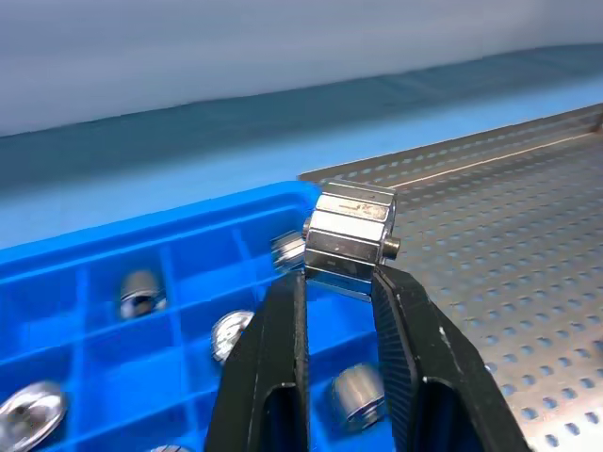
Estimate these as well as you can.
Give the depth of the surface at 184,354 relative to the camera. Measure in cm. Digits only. 21.5
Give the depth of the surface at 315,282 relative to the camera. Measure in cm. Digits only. 11.6
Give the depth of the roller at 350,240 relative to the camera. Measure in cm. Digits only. 10.5
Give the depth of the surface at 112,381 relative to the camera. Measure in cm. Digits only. 21.8
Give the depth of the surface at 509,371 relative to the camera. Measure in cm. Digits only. 23.7
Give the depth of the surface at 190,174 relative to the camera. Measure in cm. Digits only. 38.7
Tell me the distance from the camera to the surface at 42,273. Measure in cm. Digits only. 22.9
